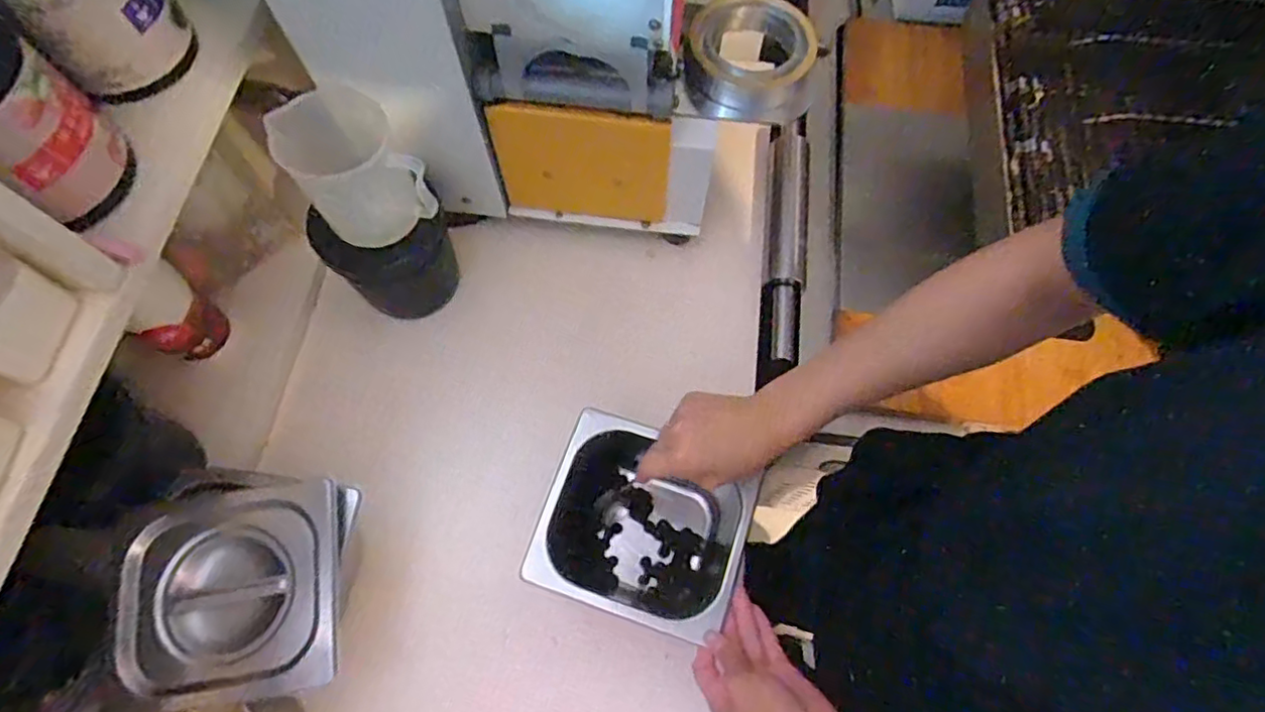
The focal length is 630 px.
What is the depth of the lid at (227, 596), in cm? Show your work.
Edges: (227, 491), (227, 703)
Actual size: about 16.6 cm
Size in the image = 703 - 491 = 212 px
Distance from the camera = focal length * actual size / size in the image = 630 * 16.6 / 212 = 49.3 cm
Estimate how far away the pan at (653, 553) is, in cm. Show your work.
Edges: (548, 488), (743, 561)
Actual size: about 19.2 cm
Size in the image = sqrt((743 - 548)^2 + (561 - 488)^2) = 208 px
Distance from the camera = focal length * actual size / size in the image = 630 * 19.2 / 208 = 58.2 cm
